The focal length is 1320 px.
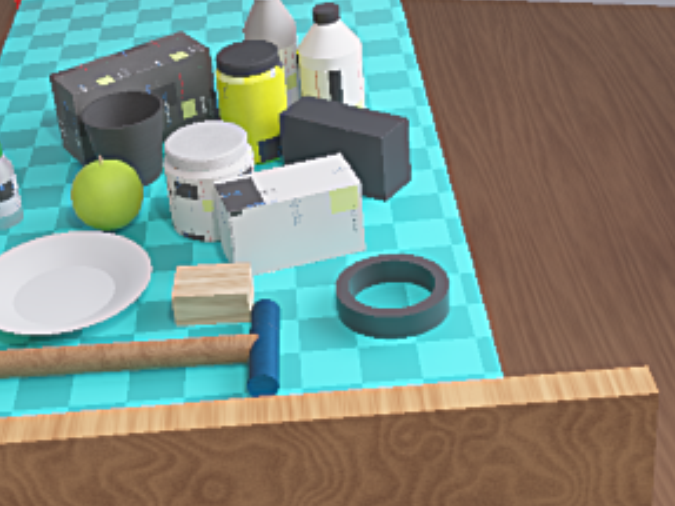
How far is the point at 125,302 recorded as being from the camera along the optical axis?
1.20 metres

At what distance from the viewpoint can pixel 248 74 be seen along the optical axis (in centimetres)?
138.0

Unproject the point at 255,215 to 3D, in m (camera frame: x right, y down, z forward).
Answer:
(-0.077, -0.035, 1.223)

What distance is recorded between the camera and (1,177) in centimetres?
133.8

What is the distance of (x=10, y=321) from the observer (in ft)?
3.94

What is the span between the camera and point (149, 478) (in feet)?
2.12

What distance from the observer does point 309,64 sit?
1.43 m

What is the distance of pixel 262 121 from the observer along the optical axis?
4.622 ft

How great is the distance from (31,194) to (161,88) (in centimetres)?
18.9

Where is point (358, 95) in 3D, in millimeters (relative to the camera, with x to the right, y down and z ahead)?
(22, -173, 1459)

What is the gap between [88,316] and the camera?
1211 millimetres

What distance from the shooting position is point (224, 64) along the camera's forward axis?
1384 mm

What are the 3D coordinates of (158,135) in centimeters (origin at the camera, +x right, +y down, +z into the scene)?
(-19.2, -12.6, 140.2)

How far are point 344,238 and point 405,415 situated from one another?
0.64 metres
